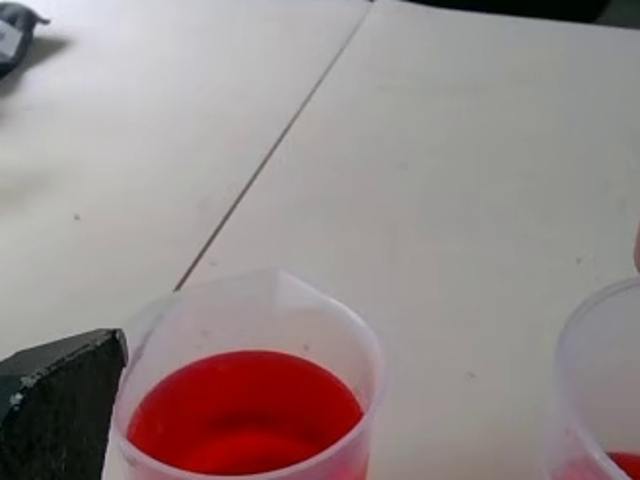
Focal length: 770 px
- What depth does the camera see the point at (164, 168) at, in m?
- About 0.455 m
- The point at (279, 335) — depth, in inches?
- About 9.1 in
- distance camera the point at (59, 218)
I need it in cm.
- About 40.8 cm
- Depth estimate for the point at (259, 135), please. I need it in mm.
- About 490 mm
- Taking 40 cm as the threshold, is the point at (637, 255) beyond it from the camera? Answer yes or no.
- No
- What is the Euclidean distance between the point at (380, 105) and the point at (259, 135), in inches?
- About 3.6 in
